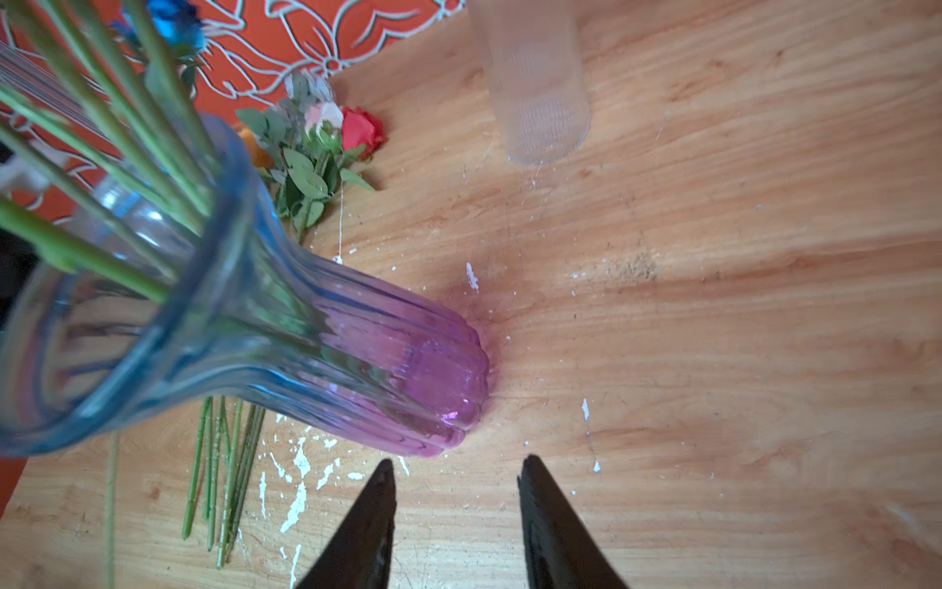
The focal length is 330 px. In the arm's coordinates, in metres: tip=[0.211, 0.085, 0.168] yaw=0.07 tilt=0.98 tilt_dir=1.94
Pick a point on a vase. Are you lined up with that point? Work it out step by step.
Vase: pixel (273, 328)
Spot straight below the gripper: (552, 460)
Error right in the image ~ -0.054 m
Error up in the image ~ 0.040 m
Image right, in the arm's axes = (cos(yaw), sin(yaw)) = (cos(0.07), sin(0.07)) = (0.998, 0.070)
Image up, in the arm's axes = (-sin(yaw), cos(yaw)) = (-0.070, 0.998)
Move = error right * image right + error up * image up = -0.054 * (0.998, 0.070) + 0.040 * (-0.070, 0.998) = (-0.057, 0.036) m
Goal = tip + move = (0.211, 0.085) + (-0.057, 0.036) = (0.154, 0.121) m
Distance to move = sqrt((-0.057)**2 + 0.036**2) = 0.067 m
Lined up (within 0.02 m)? 0.067 >= 0.02, so no
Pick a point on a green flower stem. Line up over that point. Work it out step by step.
Green flower stem: pixel (201, 432)
Spot straight below the gripper: (552, 460)
Error right in the image ~ -0.376 m
Error up in the image ~ 0.027 m
Image right, in the arm's axes = (cos(yaw), sin(yaw)) = (cos(0.07), sin(0.07)) = (0.998, 0.070)
Image up, in the arm's axes = (-sin(yaw), cos(yaw)) = (-0.070, 0.998)
Move = error right * image right + error up * image up = -0.376 * (0.998, 0.070) + 0.027 * (-0.070, 0.998) = (-0.377, 0.001) m
Goal = tip + move = (0.211, 0.085) + (-0.377, 0.001) = (-0.166, 0.086) m
Distance to move = sqrt((-0.377)**2 + 0.001**2) = 0.377 m
Lined up before the move (within 0.02 m)? 0.377 >= 0.02, so no
